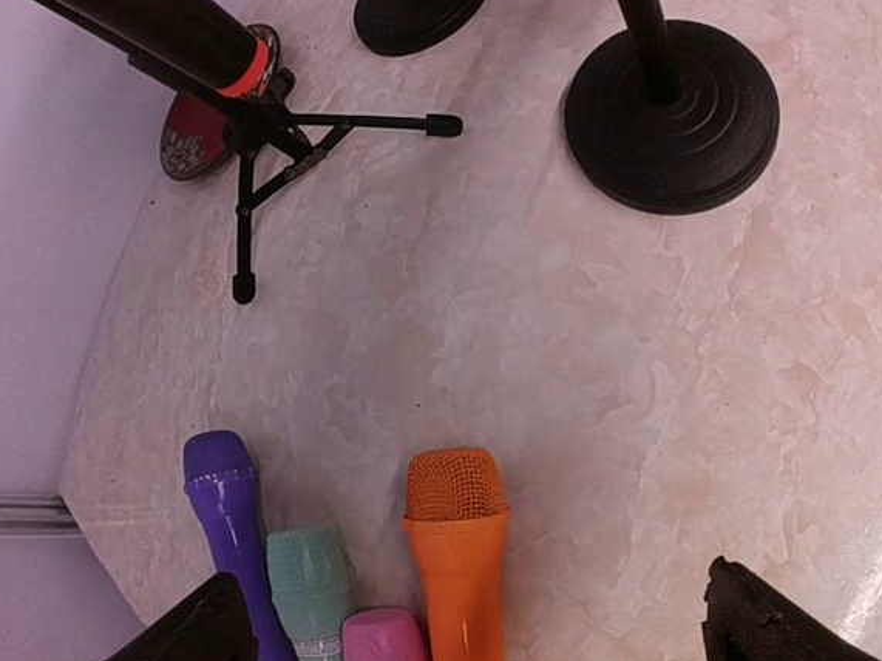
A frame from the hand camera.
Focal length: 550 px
**Question:** Ranking the objects by how close they appear to the image's bottom edge, closest first, does the purple microphone seen at (220,496) rank above the tripod seen at (271,133)?
**Answer:** yes

**Question:** Suppose a hand presses on the camera-view right side of the tripod seen at (271,133) and shoves it sideways; will the tripod seen at (271,133) go away from the gripper or toward the gripper?
**Answer:** away from the gripper

**Question:** If a tag for the gripper must sit beside it facing away from the tripod seen at (271,133), should it go on the gripper's left or right side?
**Answer:** right

